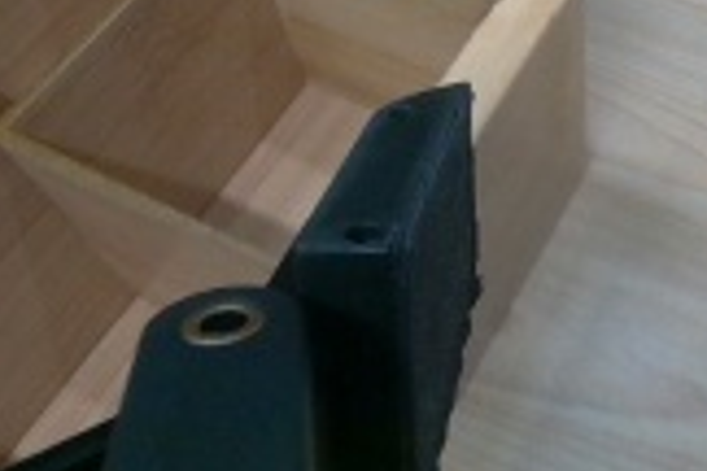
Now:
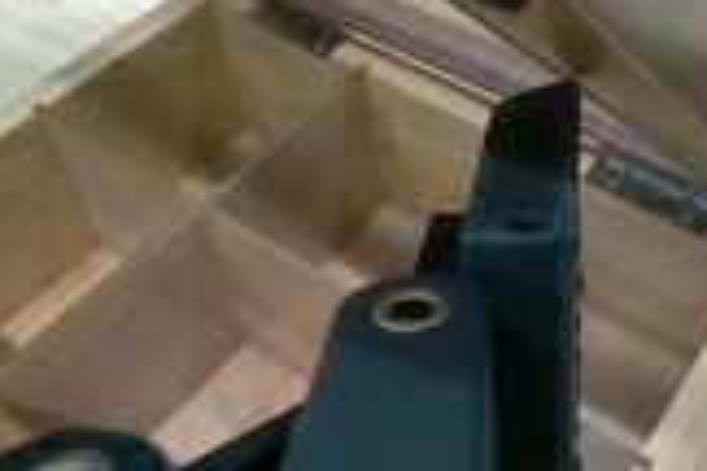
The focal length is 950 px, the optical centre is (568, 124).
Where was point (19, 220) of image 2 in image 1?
out of view
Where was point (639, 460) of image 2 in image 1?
hidden
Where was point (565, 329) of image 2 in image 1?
on the gripper
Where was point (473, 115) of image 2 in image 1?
out of view
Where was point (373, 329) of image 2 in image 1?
on the gripper
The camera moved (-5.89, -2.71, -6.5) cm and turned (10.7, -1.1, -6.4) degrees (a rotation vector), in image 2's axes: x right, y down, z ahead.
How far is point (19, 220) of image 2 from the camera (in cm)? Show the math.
Same point in image 1: out of view, so can't triangulate
Depth by eye ≈ 29.3 cm
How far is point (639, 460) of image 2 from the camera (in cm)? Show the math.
Same point in image 1: hidden, so can't triangulate
Depth by eye ≈ 21.0 cm
